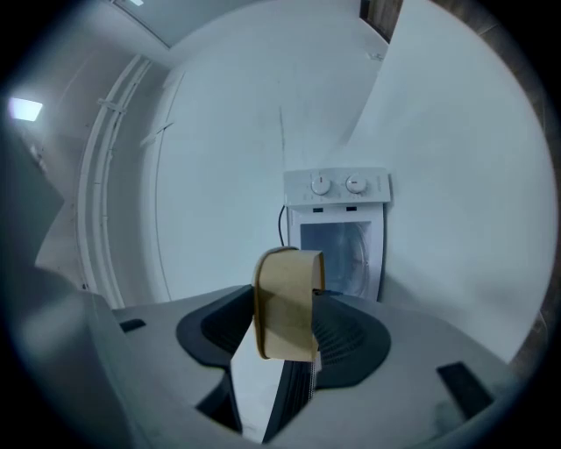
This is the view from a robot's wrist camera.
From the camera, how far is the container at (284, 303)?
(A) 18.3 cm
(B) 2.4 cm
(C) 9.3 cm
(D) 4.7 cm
C

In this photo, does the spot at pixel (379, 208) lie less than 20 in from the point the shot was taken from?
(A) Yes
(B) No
A

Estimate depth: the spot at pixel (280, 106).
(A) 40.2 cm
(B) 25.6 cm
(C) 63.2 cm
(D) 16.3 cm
C

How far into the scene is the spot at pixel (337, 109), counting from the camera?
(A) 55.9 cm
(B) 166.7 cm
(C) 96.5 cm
A

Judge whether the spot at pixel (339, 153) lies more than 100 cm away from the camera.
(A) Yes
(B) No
B

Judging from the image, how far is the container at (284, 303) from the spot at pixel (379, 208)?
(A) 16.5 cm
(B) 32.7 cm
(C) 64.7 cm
B

